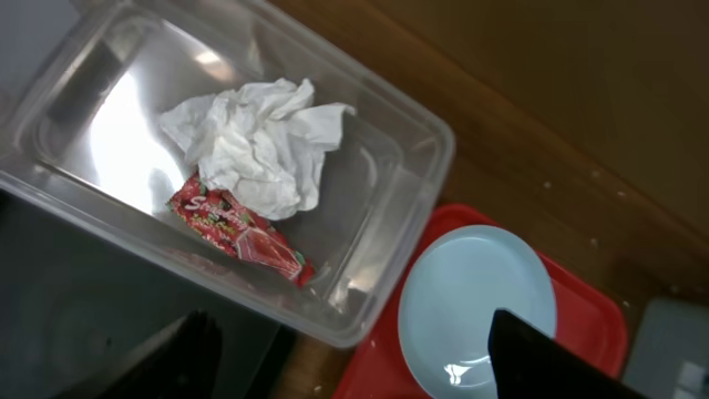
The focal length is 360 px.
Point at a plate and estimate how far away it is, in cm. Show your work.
Location: (479, 272)
Opposite edges: (413, 374), (531, 249)
Span in pixels = √((531 - 413)² + (374 - 249)²) = 172 px
Actual span ≈ 17.8 cm
Depth = focal length × actual span / span in pixels = 360 × 17.8 / 172 = 37.3 cm
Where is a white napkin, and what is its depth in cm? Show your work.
Location: (252, 133)
Opposite edges: (190, 98), (322, 167)
Span in pixels = √((322 - 190)² + (167 - 98)²) = 149 px
Actual span ≈ 12.3 cm
Depth = focal length × actual span / span in pixels = 360 × 12.3 / 149 = 29.7 cm
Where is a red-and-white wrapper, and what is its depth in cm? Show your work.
Location: (227, 225)
Opposite edges: (181, 190), (306, 280)
Span in pixels = √((306 - 181)² + (280 - 190)²) = 154 px
Actual span ≈ 13.1 cm
Depth = focal length × actual span / span in pixels = 360 × 13.1 / 154 = 30.6 cm
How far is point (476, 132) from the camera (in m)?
0.401
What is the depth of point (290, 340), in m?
0.327
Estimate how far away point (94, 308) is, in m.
0.288
